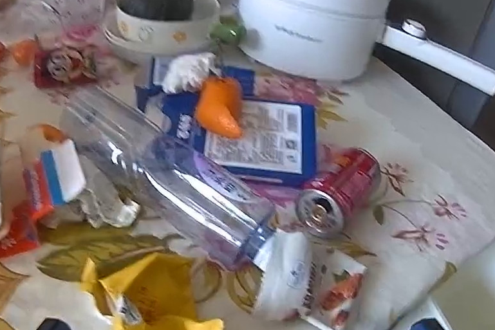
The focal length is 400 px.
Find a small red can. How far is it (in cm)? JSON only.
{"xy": [326, 202], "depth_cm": 32.5}
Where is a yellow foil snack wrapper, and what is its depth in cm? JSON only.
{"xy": [150, 298], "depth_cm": 25.9}
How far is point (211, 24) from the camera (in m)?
0.50
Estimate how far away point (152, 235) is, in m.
0.33
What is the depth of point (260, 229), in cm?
28.6
